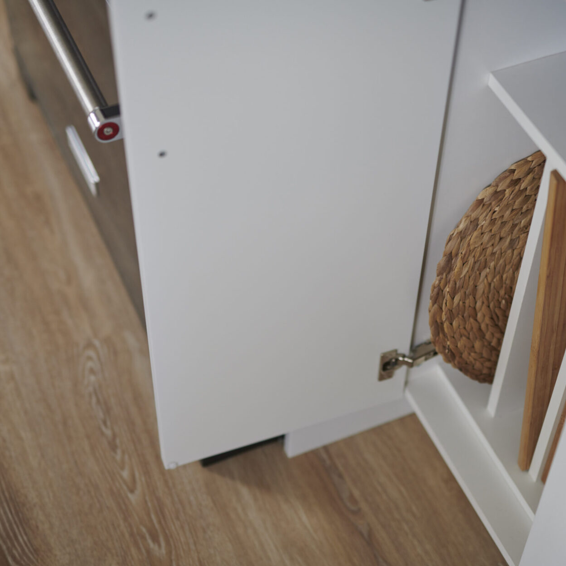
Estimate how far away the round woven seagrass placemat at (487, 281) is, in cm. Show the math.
Edges: (537, 151), (481, 383)
Physical size: about 25.7 cm
Size in the image = sqrt((537 - 481)^2 + (383 - 151)^2) = 239 px
Focal length: about 780 px
Depth = focal length * physical size / size in the image = 780 * 25.7 / 239 = 83.9 cm
